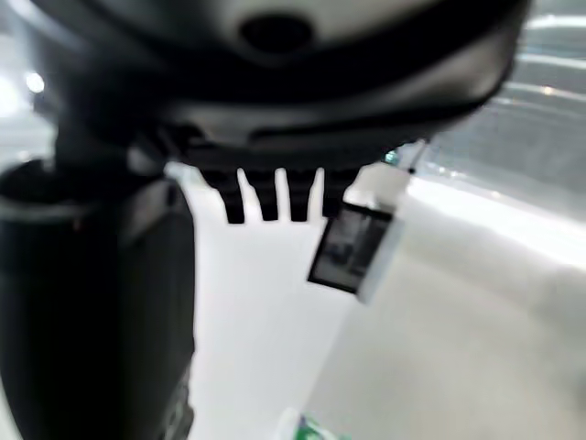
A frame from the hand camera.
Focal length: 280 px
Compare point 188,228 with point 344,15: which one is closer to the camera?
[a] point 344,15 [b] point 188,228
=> a
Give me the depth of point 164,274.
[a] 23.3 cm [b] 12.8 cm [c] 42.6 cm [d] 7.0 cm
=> d
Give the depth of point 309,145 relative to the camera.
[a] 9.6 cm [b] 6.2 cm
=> b
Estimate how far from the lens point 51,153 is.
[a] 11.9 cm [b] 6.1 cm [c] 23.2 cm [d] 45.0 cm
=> b
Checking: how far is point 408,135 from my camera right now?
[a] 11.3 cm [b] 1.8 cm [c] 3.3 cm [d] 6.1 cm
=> d
